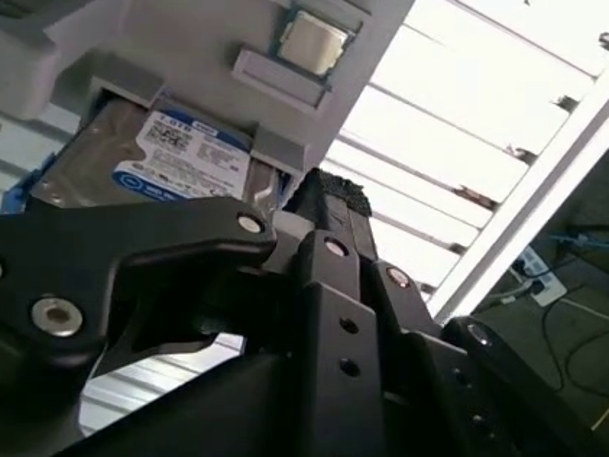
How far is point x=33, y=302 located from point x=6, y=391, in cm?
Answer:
1.1 cm.
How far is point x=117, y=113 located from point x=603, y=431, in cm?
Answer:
186.5 cm.
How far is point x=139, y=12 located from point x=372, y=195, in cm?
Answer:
18.5 cm.
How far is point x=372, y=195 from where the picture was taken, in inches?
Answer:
15.4 in.
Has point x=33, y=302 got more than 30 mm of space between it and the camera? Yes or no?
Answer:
Yes.
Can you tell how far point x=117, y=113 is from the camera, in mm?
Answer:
297 mm.
